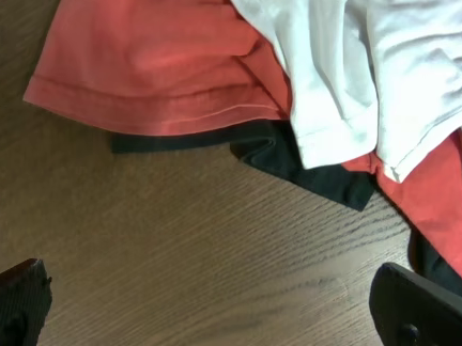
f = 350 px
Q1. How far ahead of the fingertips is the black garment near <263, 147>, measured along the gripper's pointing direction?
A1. 4.2 inches

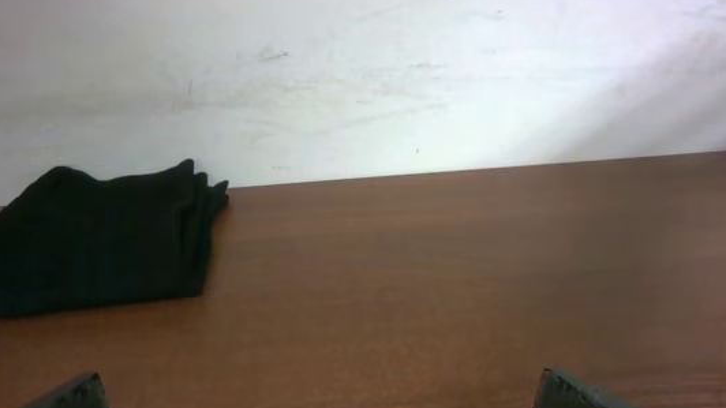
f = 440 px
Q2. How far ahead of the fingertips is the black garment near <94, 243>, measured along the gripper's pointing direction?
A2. 13.7 inches

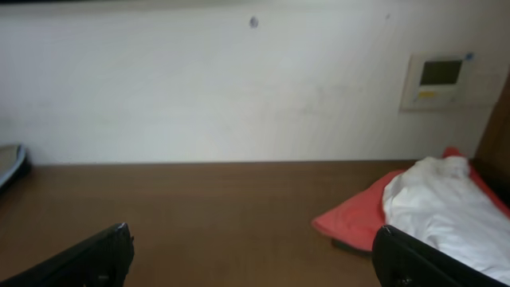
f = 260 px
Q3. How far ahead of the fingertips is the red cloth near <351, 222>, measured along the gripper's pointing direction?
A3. 11.2 inches

